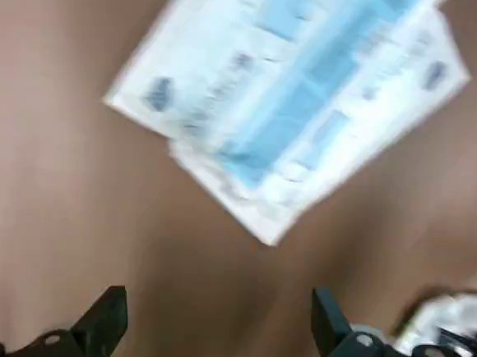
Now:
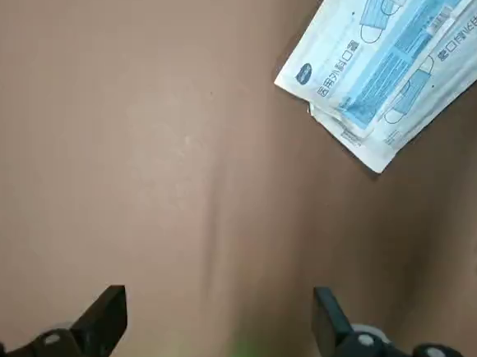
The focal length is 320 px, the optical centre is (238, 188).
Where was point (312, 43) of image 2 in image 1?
[174, 44]
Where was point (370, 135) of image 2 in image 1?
[260, 195]
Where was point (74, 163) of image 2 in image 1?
out of view
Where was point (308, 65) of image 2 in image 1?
[168, 81]
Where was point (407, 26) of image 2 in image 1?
[327, 44]
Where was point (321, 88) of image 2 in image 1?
[188, 122]
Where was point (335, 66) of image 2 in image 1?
[213, 90]
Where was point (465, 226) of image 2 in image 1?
[365, 295]
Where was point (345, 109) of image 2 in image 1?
[227, 158]
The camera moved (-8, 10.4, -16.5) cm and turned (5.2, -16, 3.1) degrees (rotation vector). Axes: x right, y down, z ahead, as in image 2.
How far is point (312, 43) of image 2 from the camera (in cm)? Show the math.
In image 1: (174, 44)
Lens distortion: small
With the camera's turn undone = (174, 44) rotated by (-5.2, 16, -3.1) degrees = (258, 81)
Shift in x = 258 - 312 = -54 px
Pixels from centre = 258 - 238 = 20 px
Depth = (focal length * move right - pixels from centre * move ahead) / shift = (320 * (-8) - 20 * (-16.5)) / (-54) = (-2560 - (-330)) / (-54) = -2230 / (-54) = 41.3 cm
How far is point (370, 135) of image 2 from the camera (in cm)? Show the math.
In image 1: (260, 195)
Lens distortion: small
With the camera's turn undone = (260, 195) rotated by (-5.2, 16, -3.1) degrees = (356, 222)
Shift in y = 222 - 135 = 87 px
Pixels from centre = 222 - 188 = 34 px
Depth = (focal length * move down - pixels from centre * move ahead) / shift = (320 * 10.4 - 34 * (-16.5)) / 87 = (3328 - (-561)) / 87 = 3889 / 87 = 44.7 cm
